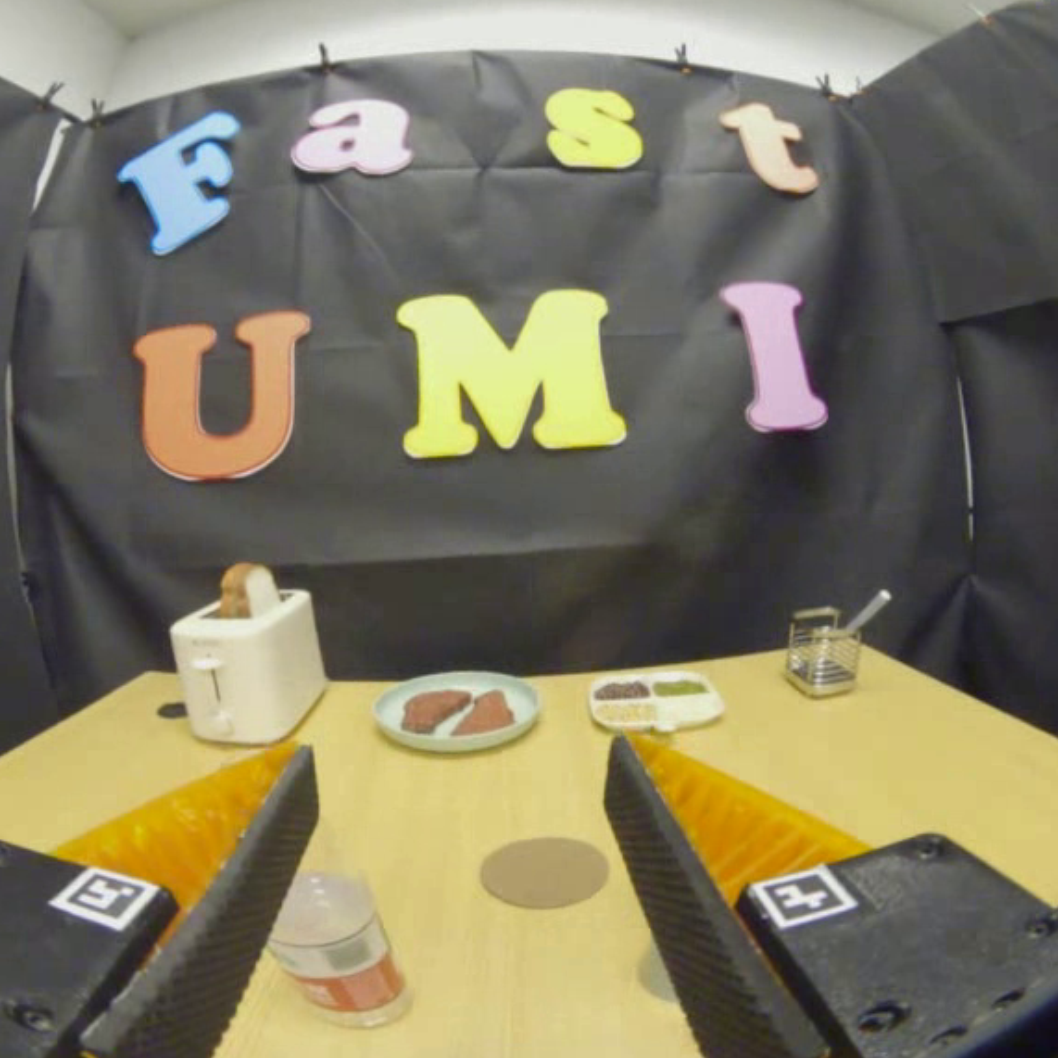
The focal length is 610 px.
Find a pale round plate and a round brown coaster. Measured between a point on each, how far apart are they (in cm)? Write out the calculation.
Pale round plate: pixel (480, 680), depth ≈ 77.5 cm
Round brown coaster: pixel (545, 871), depth ≈ 37.2 cm
Offset in the image plane ≈ 6.5 cm
Depth offset = 77.5 - 37.2 = 40.3 cm
Distance = √(offset in the image plane² + depth offset²) = √(6.5² + 40.3²) = 40.8 cm
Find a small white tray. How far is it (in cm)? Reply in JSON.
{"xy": [660, 714], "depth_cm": 63.0}
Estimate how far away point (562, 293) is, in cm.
93.5
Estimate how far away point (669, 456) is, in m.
0.91
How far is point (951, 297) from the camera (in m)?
0.83
